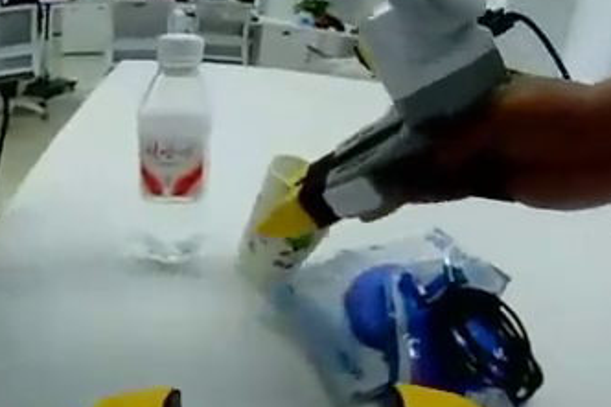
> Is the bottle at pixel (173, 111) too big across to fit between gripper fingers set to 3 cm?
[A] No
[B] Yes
B
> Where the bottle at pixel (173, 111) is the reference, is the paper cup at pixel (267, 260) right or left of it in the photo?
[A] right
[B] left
A
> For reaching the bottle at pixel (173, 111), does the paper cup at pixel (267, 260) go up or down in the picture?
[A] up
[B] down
A
